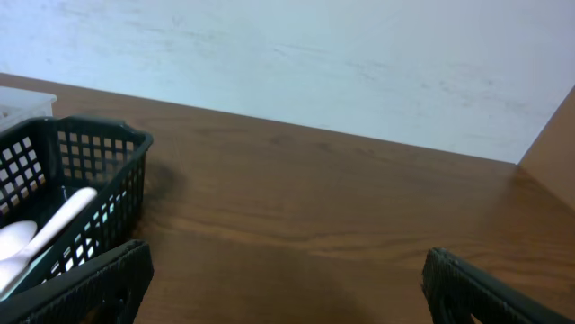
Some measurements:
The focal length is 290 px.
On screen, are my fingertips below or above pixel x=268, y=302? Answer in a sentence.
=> The fingertips appear above pixel x=268, y=302 in the shot.
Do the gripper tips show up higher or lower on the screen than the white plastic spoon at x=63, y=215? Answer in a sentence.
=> In the 2D image, the gripper tips appear lower than the white plastic spoon at x=63, y=215.
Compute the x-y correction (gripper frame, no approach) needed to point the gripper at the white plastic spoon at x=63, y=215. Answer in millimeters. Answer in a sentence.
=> Move 221 mm left and 98 mm down.
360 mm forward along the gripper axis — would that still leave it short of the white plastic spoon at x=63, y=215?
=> nope
